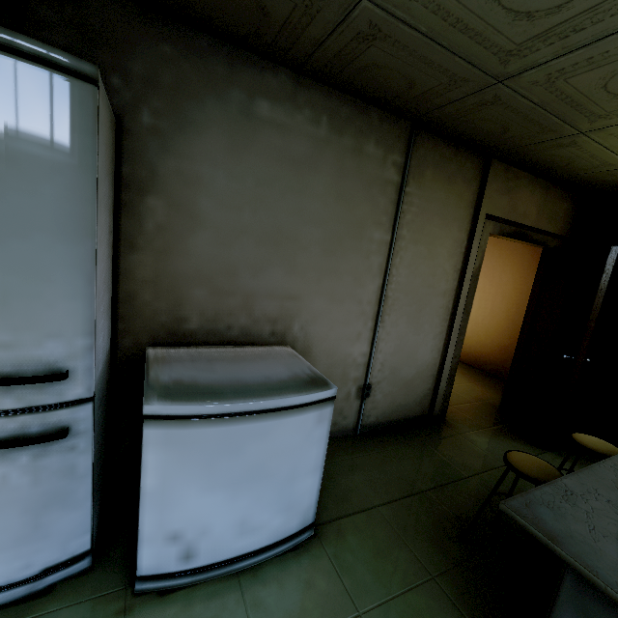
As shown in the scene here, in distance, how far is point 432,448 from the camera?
2.95 metres

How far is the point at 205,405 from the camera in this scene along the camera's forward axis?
1.34m

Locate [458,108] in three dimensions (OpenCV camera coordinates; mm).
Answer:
(1061, -1425, 2197)

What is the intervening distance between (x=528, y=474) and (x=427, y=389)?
163cm

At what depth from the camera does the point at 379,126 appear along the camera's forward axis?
94.0 inches

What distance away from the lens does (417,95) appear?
2098 millimetres

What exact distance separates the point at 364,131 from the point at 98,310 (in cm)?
214

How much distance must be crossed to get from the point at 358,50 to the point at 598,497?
2.50 metres

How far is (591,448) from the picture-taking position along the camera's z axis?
2100 millimetres

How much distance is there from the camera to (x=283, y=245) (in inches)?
89.1

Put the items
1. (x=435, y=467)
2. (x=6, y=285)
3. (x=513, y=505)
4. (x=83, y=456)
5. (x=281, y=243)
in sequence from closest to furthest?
1. (x=6, y=285)
2. (x=513, y=505)
3. (x=83, y=456)
4. (x=281, y=243)
5. (x=435, y=467)

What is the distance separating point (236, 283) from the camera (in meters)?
2.17

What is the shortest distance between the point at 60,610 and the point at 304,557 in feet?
3.70

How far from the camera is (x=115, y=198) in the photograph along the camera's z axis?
176cm

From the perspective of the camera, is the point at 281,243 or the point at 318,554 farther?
the point at 281,243

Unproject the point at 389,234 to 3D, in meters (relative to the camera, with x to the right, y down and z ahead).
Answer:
(0.69, -0.64, 2.66)

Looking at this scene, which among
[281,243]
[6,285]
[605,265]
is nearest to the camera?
[6,285]

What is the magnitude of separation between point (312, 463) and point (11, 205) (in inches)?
68.4

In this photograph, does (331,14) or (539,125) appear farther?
(539,125)

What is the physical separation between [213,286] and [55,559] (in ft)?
5.12

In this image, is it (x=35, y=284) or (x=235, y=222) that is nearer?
(x=35, y=284)

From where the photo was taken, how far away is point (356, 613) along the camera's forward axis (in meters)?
1.49

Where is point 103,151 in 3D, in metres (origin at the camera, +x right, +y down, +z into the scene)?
(-0.90, -0.69, 1.35)
